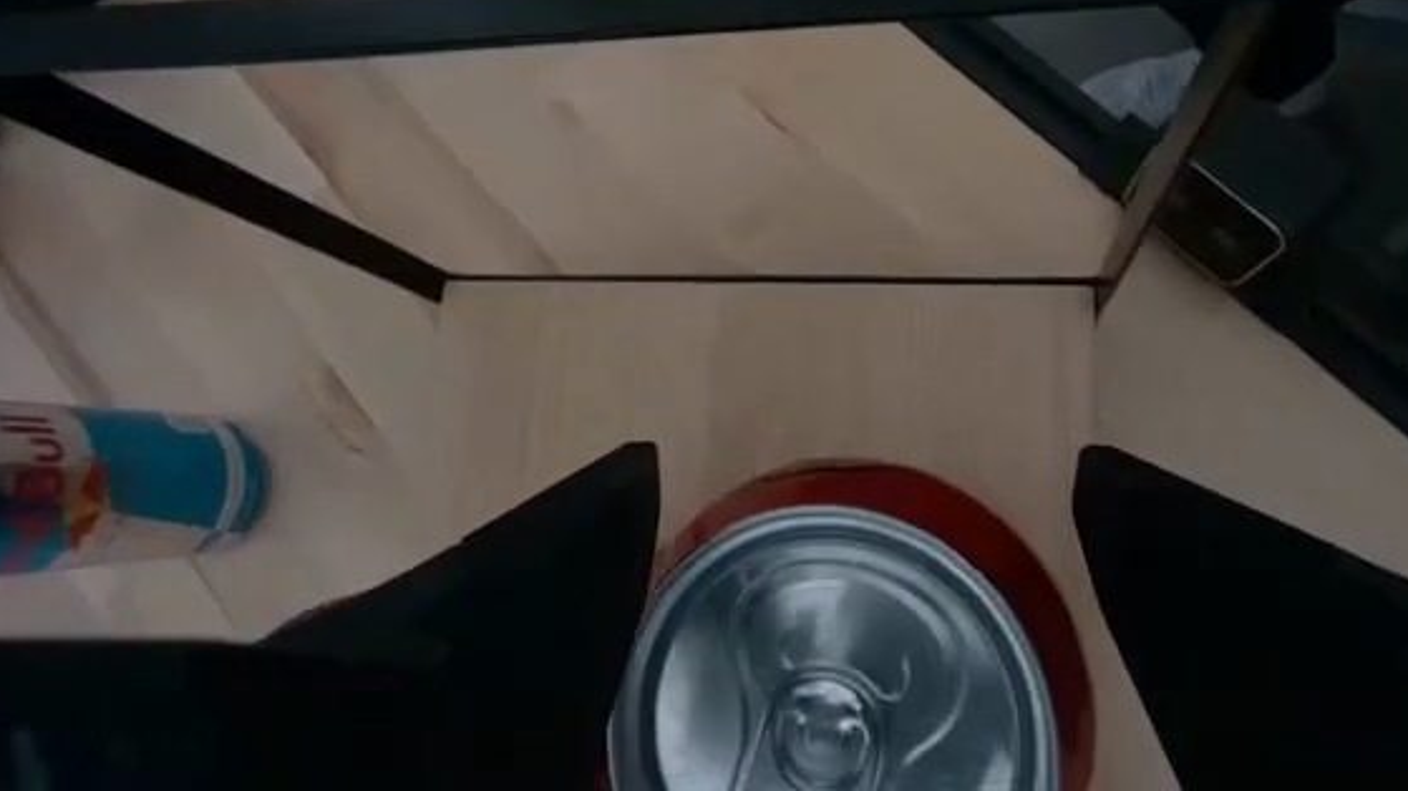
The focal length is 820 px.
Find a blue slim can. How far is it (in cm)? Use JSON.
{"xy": [122, 484], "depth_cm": 25.5}
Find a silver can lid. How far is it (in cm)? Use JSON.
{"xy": [837, 673], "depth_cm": 9.5}
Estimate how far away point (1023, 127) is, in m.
0.271
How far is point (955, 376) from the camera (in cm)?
21.8
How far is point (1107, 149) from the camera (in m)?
0.262
